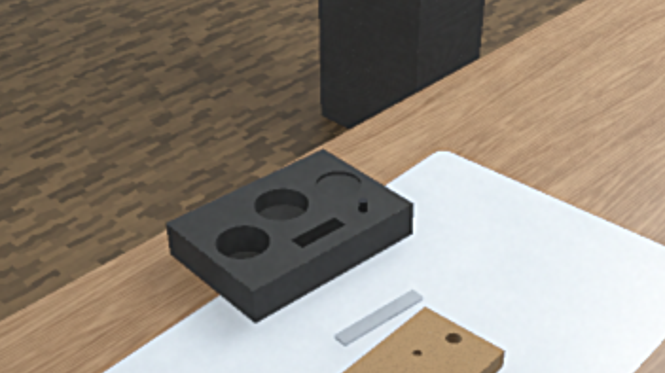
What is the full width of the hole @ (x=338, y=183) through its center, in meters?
About 0.04 m

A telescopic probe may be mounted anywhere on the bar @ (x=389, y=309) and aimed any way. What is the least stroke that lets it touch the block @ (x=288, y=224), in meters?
About 0.06 m

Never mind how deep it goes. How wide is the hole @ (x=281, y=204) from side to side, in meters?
About 0.05 m

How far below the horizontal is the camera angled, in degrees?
About 34°

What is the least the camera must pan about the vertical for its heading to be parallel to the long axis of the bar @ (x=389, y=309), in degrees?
About 50°

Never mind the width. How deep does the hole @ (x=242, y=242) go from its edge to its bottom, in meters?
About 0.03 m

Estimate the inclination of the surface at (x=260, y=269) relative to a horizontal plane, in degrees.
About 0°

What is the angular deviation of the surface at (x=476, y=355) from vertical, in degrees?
About 90°

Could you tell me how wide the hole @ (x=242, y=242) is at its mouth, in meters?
About 0.05 m

